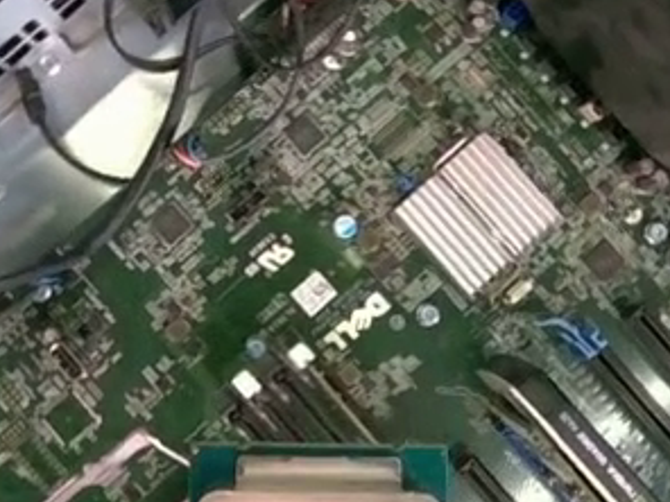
Question: How much distance separates the camera from the point at (184, 184)?
(a) 325 millimetres
(b) 90 millimetres
(c) 171 millimetres
Answer: a

Question: Where along the depth axis is the finned heatsink at (474, 209), counting from the camera?
(a) 157 millimetres
(b) 324 millimetres
Answer: b

Question: What distance is the board at (293, 267) from the camera at?
(a) 695 millimetres
(b) 327 millimetres
(c) 154 millimetres
(d) 73 millimetres
Answer: b

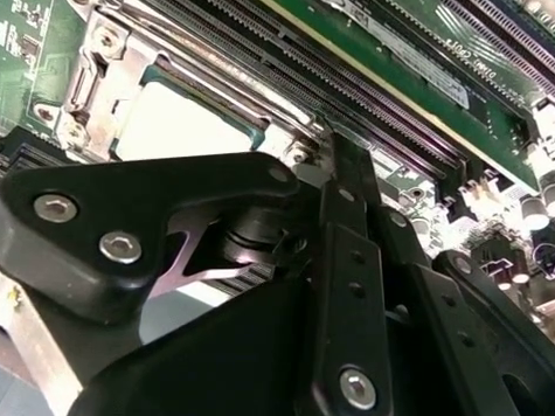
Question: How much distance separates the camera from the cpu at (175, 123)?
(a) 76 millimetres
(b) 155 millimetres
Answer: b

Question: Where along the depth axis is the point at (26, 311), counting from the camera?
(a) 130 millimetres
(b) 229 millimetres
(c) 74 millimetres
(d) 42 millimetres
Answer: c

Question: What distance is the point at (439, 59) from the camera at?
(a) 119 millimetres
(b) 256 millimetres
(c) 26 millimetres
(d) 55 millimetres
Answer: a

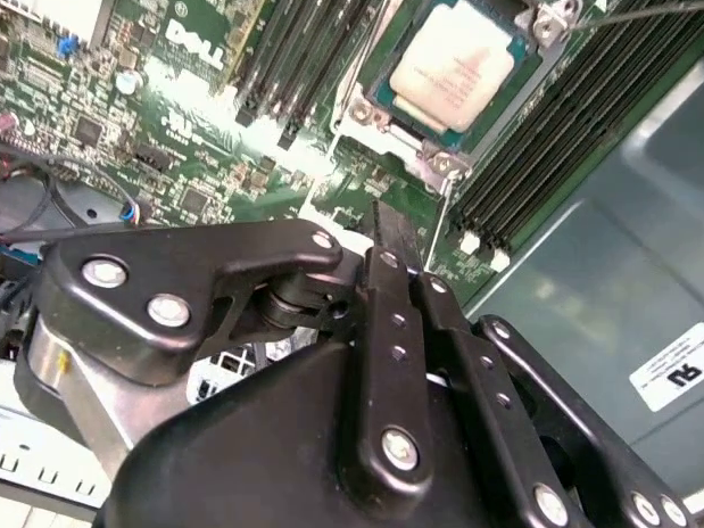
Question: How much distance separates the camera from the cpu at (454, 72)?
(a) 363 millimetres
(b) 194 millimetres
(c) 678 millimetres
(d) 1269 millimetres
Answer: b

Question: Where along the depth axis is the point at (485, 83), counting from the camera?
(a) 196 millimetres
(b) 112 millimetres
Answer: a

Question: What distance is the point at (429, 194) from the camera at?
(a) 233 millimetres
(b) 85 millimetres
(c) 140 millimetres
Answer: a

